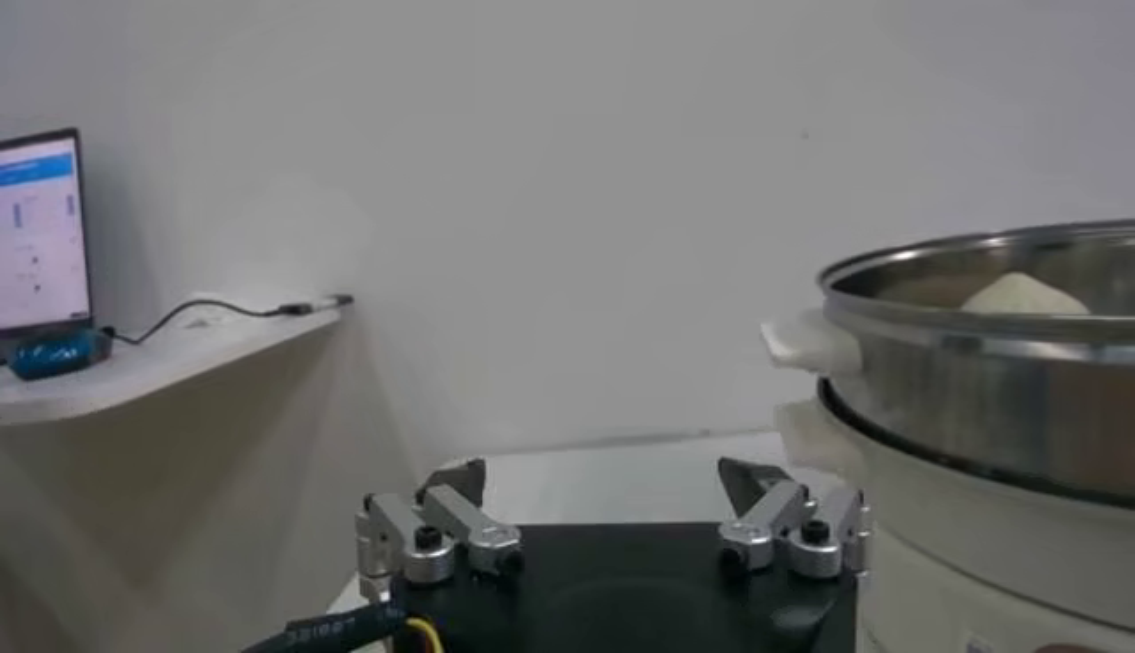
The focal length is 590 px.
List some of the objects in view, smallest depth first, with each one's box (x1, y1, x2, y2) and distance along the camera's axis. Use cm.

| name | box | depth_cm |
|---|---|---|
| stainless steel steamer pot | [764, 220, 1135, 507] | 22.1 |
| white electric cooker | [777, 382, 1135, 653] | 27.0 |
| white steamed bun | [961, 273, 1091, 314] | 36.6 |

